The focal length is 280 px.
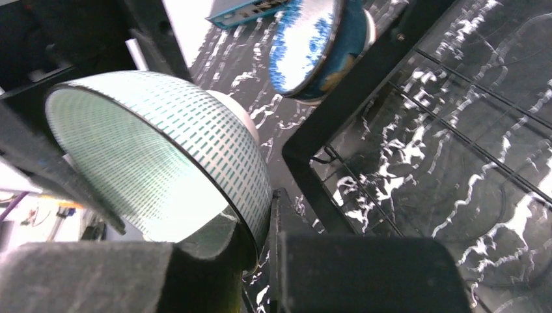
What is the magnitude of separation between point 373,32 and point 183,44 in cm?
57.9

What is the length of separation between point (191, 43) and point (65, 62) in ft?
2.045

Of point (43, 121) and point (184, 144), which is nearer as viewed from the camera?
point (184, 144)

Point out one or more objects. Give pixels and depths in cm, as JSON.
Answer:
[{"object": "blue bowl", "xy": [313, 39], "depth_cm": 33.2}]

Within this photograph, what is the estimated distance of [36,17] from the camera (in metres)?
0.139

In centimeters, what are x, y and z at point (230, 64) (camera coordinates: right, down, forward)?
(-9.4, -19.1, 57.2)

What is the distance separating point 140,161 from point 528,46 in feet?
0.995

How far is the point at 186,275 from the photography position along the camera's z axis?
4.2cm

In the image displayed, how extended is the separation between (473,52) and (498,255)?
0.579 feet

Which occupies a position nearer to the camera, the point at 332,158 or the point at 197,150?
the point at 197,150

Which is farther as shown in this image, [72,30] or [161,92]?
[72,30]

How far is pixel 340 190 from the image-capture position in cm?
31.8

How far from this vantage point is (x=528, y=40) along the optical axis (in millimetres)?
228

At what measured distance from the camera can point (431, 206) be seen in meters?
0.249

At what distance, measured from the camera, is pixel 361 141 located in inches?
12.40

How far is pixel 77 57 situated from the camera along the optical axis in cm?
15.7

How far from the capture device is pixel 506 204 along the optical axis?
212 mm

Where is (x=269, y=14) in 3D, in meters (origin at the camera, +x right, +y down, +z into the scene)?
(-0.013, -0.264, 0.510)
